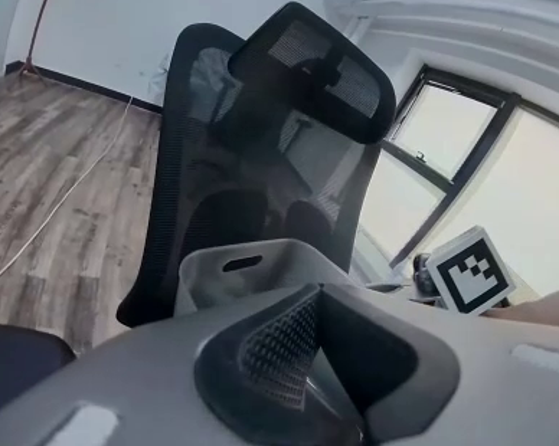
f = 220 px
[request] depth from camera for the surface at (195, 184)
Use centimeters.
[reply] Maybe 33.4 cm.
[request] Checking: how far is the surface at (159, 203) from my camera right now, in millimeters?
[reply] It's about 308 mm away.
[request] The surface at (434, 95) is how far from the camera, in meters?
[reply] It's roughly 1.413 m from the lens.
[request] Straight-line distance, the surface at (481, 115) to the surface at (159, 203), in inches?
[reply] It comes to 80.0 in.
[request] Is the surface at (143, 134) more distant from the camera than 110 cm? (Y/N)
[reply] Y
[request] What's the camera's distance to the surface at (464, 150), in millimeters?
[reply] 1242 mm from the camera.
